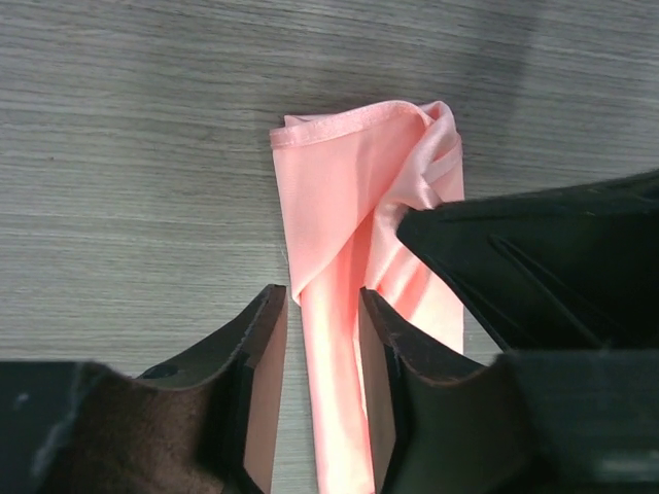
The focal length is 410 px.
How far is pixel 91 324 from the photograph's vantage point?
7.89 inches

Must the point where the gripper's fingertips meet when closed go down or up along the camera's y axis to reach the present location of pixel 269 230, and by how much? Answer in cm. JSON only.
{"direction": "up", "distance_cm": 2.8}

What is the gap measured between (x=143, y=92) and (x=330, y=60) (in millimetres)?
79

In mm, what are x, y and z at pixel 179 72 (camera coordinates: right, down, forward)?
(-62, -73, 165)

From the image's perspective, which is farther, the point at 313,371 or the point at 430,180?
the point at 313,371

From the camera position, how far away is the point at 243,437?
82 mm

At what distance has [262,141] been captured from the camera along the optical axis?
18.1 cm

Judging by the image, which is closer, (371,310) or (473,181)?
(371,310)

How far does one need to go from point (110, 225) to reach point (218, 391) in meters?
0.148

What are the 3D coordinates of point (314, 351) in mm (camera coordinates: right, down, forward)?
(-9, 55, 219)

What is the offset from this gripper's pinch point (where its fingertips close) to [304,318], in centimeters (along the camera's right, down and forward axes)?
(-1.0, 1.8, 6.4)

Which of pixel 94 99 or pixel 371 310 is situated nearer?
pixel 371 310

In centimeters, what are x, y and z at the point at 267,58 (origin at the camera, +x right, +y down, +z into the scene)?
(-2.7, -8.0, 16.8)

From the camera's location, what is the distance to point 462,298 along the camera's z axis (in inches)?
5.46

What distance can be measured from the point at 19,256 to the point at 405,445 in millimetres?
193

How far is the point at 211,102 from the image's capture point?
171 millimetres

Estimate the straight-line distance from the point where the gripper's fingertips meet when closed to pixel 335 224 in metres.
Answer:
0.048

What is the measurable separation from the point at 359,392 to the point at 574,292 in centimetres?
14.8

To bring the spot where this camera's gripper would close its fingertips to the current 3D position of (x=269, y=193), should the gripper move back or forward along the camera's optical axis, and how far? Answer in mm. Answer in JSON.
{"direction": "forward", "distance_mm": 41}

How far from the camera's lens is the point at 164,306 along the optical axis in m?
0.203

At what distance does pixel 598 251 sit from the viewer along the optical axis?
10.7 cm

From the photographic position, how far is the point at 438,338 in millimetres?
229

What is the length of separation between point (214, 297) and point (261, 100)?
99mm

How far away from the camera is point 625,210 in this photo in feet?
0.323

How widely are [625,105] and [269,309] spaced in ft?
0.675

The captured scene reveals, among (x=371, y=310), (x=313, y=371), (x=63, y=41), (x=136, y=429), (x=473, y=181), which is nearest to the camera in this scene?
(x=136, y=429)

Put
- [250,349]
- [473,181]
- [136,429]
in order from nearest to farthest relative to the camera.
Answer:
[136,429], [250,349], [473,181]
